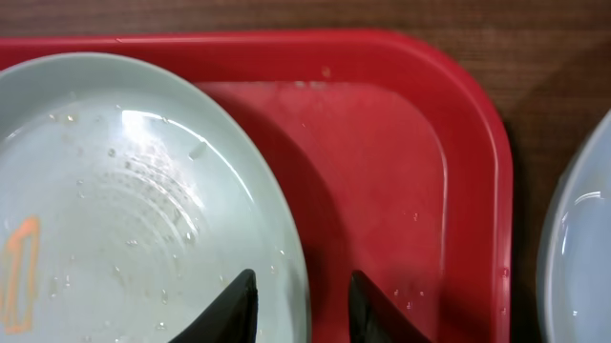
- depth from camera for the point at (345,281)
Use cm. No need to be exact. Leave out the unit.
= 11
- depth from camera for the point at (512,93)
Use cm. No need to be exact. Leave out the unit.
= 11
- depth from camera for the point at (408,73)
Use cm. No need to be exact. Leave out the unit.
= 11
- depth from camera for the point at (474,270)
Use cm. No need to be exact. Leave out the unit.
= 10
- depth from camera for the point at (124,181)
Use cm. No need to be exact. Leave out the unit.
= 12
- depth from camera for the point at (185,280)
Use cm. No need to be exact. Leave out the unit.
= 12
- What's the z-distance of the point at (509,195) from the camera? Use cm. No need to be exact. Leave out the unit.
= 9
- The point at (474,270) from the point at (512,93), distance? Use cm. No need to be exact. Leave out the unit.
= 7
